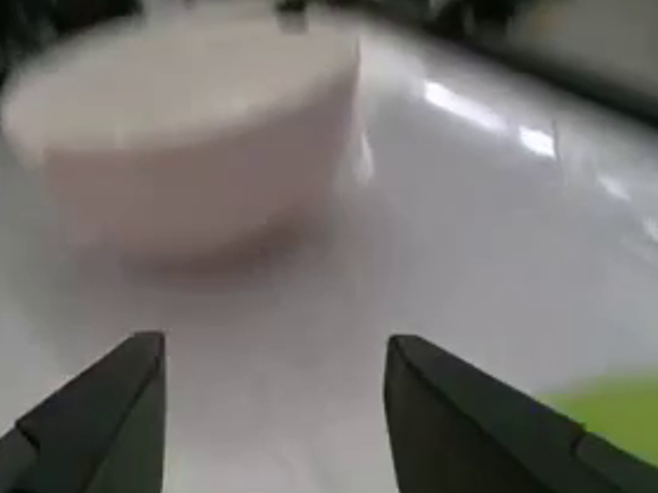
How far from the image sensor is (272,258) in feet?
1.278

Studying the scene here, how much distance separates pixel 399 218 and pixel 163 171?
14.3cm

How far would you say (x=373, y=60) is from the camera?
0.621 meters

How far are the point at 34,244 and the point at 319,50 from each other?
19.0cm

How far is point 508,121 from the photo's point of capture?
50.5cm

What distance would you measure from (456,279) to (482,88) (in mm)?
230

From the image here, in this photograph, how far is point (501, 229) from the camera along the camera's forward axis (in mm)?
399

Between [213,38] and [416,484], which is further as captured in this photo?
[213,38]

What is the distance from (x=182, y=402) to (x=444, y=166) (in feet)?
0.744

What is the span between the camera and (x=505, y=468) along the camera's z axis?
0.073 m

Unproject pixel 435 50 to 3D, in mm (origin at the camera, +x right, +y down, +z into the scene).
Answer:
(81, -156, 629)

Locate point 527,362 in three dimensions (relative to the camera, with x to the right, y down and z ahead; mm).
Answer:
(75, 45, 316)

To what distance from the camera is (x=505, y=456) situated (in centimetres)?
7.3

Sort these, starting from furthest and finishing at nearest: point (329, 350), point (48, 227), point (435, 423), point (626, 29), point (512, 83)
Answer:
point (626, 29) → point (512, 83) → point (48, 227) → point (329, 350) → point (435, 423)

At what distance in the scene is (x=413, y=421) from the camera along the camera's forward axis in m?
0.093

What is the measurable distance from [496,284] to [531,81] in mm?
246

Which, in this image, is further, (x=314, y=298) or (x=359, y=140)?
(x=359, y=140)

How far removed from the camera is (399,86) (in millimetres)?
571

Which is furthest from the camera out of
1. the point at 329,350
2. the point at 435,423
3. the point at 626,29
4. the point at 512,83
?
the point at 626,29

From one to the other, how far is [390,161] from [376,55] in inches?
7.54

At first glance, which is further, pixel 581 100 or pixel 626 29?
pixel 626 29

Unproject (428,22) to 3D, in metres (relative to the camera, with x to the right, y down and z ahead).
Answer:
(0.081, -0.190, 0.668)

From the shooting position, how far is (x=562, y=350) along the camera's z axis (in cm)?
32.2
